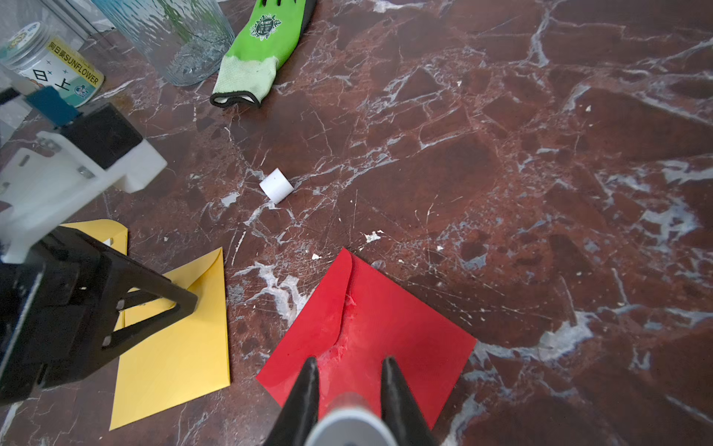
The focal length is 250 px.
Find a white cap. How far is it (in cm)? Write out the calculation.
Location: (277, 184)
Endpoints: (267, 176), (285, 197)
Size in the image = √((285 - 267)² + (197 - 176)²) = 28 px
True size ≈ 2.4 cm
Depth = focal length × true size / size in the image = 250 × 2.4 / 28 = 21.4 cm
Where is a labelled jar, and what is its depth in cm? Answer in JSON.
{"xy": [58, 65], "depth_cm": 39.3}
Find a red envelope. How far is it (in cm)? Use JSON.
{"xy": [390, 310], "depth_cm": 17.9}
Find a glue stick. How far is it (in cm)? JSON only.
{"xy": [349, 425], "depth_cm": 6.9}
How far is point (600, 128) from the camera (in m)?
0.19
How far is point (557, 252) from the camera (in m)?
0.17
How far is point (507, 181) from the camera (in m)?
0.20
